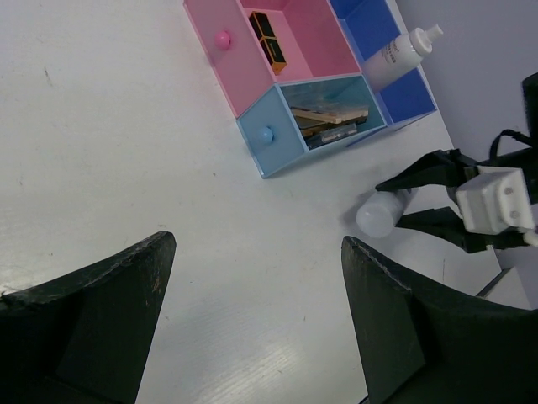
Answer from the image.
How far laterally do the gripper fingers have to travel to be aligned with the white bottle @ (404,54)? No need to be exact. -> About 17 centimeters to the right, I think.
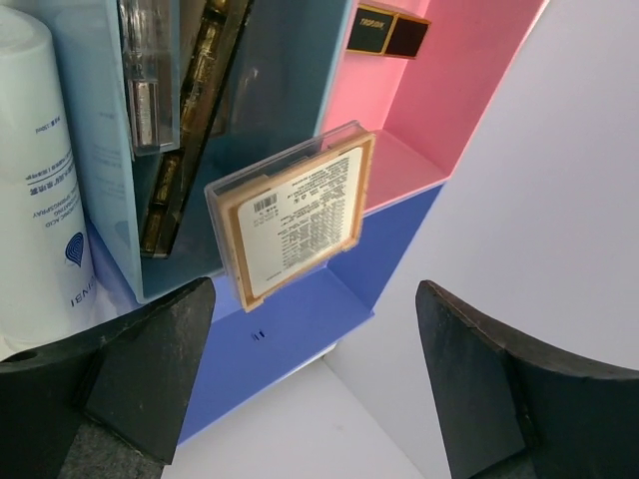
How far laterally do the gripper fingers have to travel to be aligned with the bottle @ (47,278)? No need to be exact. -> About 10 centimeters to the left, I think.
